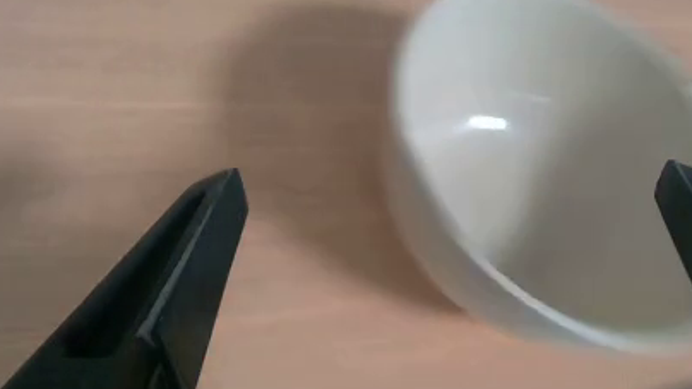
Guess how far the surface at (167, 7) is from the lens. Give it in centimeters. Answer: 25.5
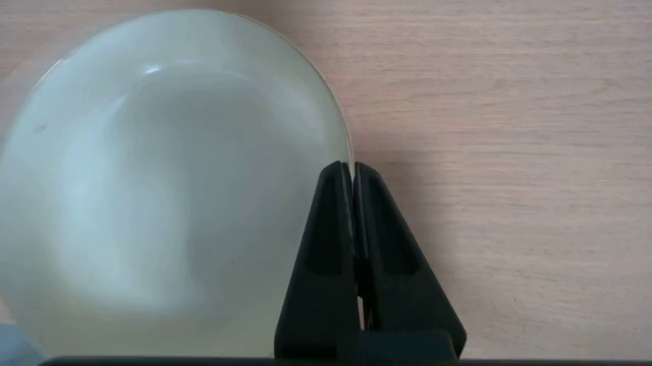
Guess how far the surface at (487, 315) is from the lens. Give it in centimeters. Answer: 13.7
